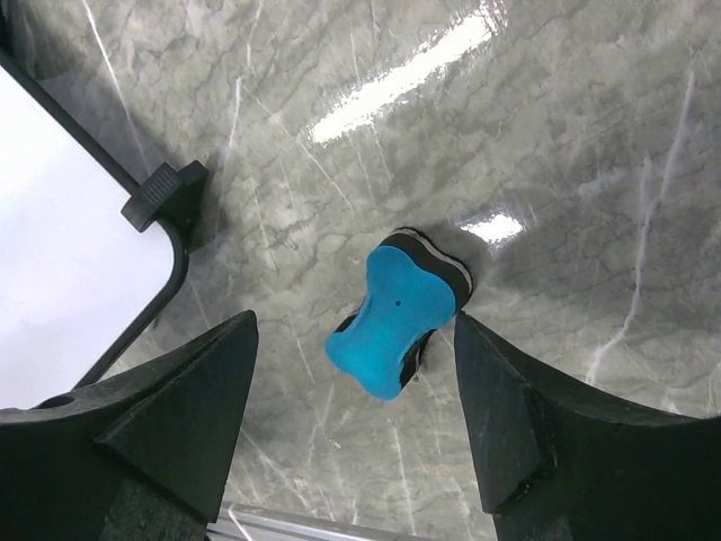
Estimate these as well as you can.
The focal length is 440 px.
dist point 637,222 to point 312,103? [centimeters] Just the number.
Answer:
11.6
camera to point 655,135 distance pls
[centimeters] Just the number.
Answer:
11.6
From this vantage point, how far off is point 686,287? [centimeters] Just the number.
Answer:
12.9
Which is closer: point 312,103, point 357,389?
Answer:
point 312,103
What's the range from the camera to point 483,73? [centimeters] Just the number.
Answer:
13.0
